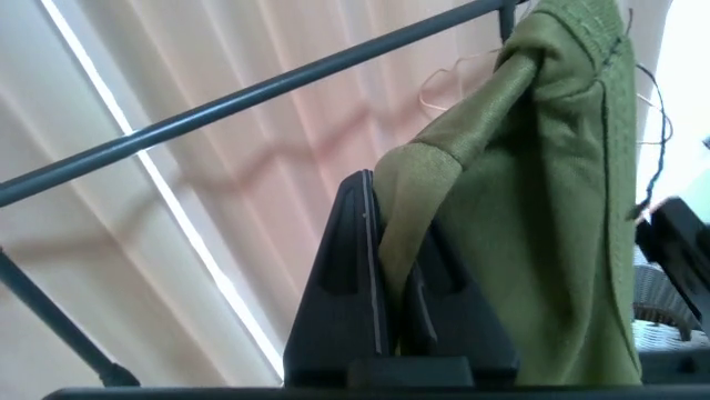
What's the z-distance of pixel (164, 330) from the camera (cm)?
It's about 72.3 cm away.
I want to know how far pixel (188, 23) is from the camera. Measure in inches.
I'd say 21.3 in.
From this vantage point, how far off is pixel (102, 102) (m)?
The depth is 0.522 m.
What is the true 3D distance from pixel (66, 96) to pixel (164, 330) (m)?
I get 0.462 m.
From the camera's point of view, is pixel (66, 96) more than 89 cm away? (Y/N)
N
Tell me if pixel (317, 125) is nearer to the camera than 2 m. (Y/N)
Y
